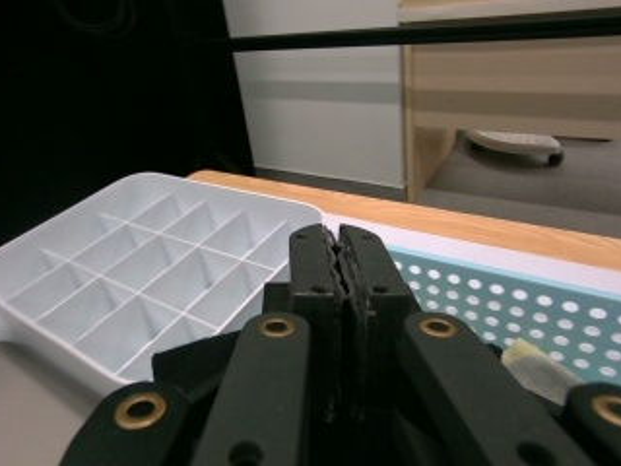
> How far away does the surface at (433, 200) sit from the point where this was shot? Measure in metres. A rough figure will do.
About 1.7 meters
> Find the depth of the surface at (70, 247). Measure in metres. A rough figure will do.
About 0.5 meters
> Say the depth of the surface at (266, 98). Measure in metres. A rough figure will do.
About 1.7 meters
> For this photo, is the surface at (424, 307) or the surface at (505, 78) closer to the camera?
The surface at (424, 307)
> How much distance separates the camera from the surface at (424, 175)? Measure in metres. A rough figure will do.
About 1.7 meters
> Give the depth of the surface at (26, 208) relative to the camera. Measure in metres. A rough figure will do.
About 1.2 meters
